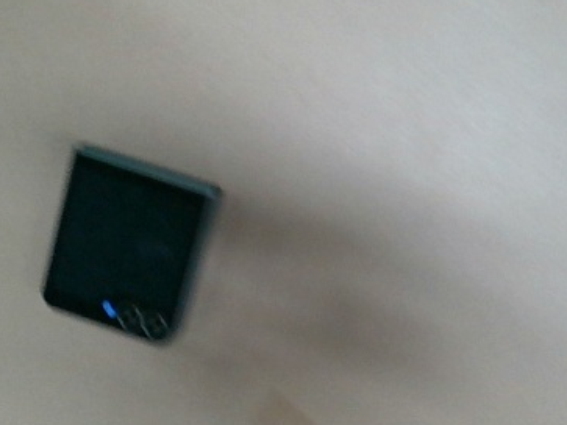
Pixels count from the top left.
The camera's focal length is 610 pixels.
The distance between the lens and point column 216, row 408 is 315 mm.
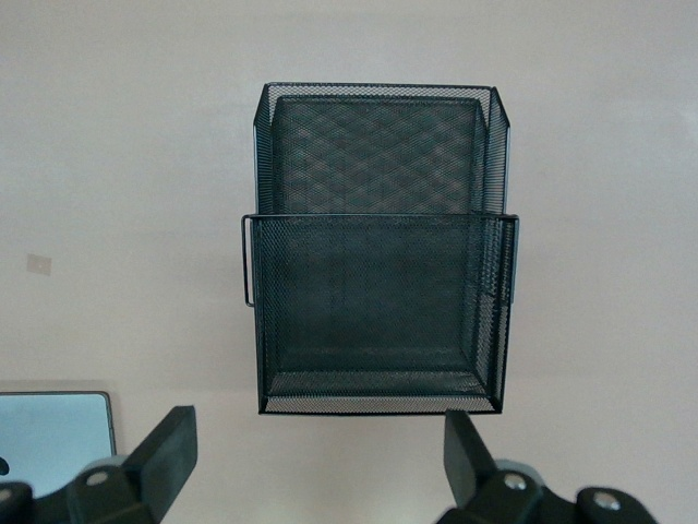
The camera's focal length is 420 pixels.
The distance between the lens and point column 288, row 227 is 421 mm.
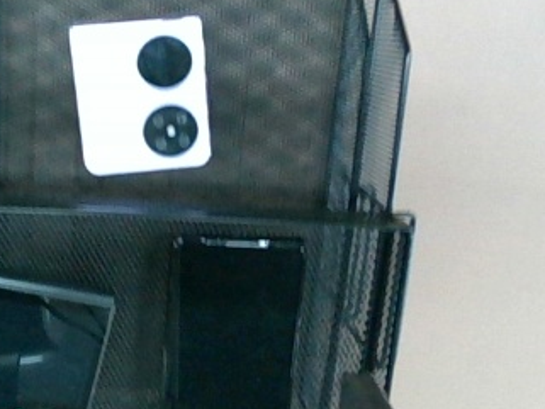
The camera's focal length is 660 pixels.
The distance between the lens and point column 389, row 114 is 362 mm.
